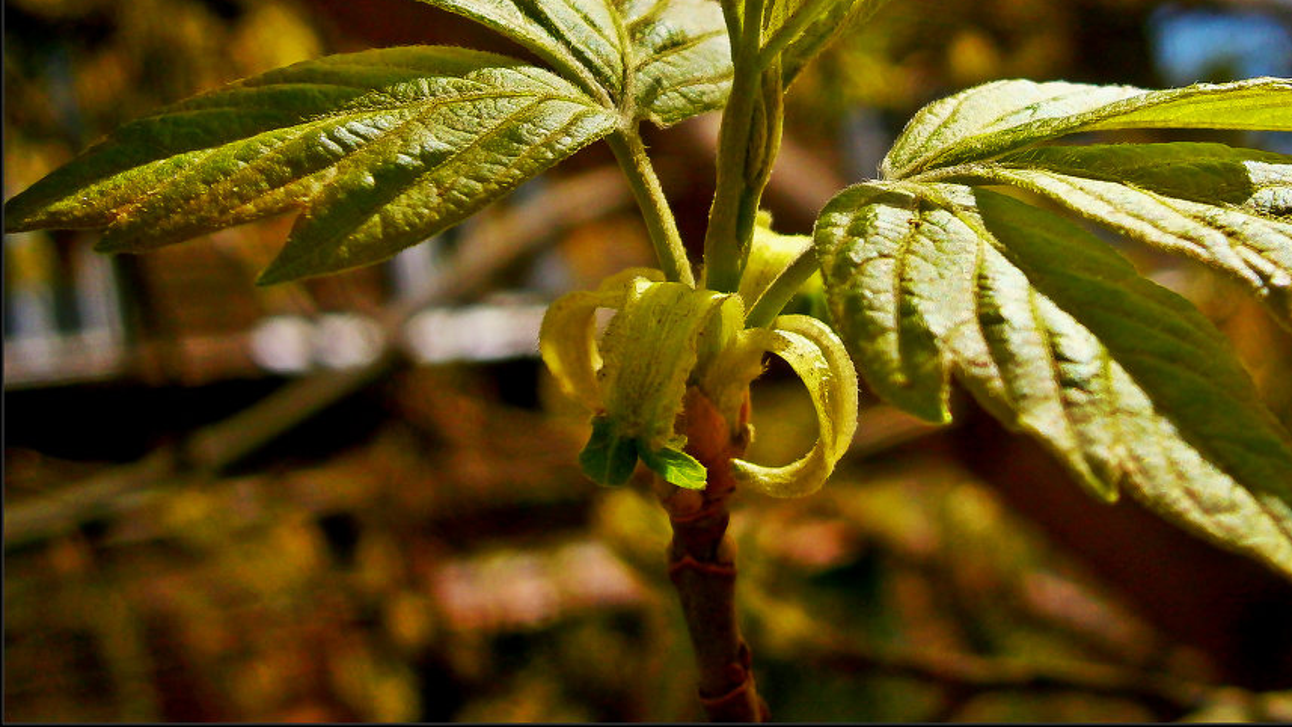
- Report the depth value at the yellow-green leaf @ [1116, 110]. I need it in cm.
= 11
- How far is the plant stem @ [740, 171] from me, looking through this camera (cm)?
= 12
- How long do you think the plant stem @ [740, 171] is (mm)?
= 16
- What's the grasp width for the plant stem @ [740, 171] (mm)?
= 4
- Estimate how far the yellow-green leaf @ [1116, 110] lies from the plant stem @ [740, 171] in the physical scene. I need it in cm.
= 3
